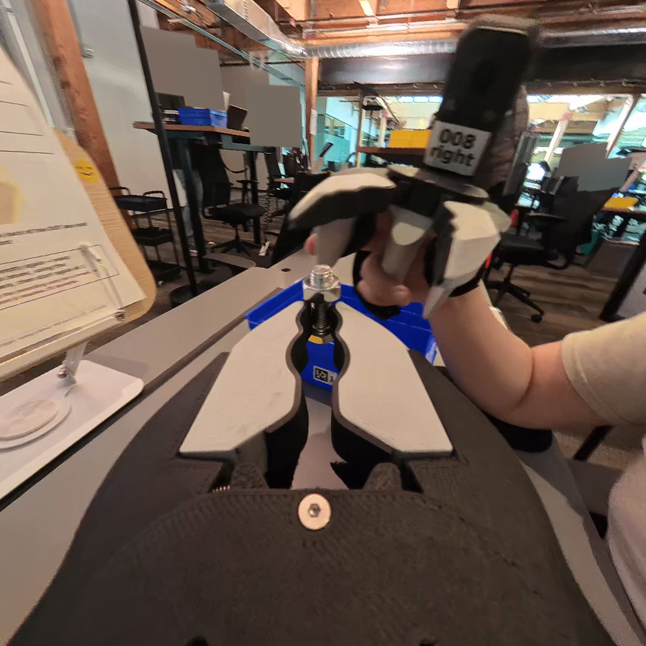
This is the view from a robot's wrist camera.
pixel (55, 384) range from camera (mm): 410
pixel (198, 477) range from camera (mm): 59
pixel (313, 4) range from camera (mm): 4747
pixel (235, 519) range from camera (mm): 49
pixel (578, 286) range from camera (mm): 2903
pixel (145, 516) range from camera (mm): 53
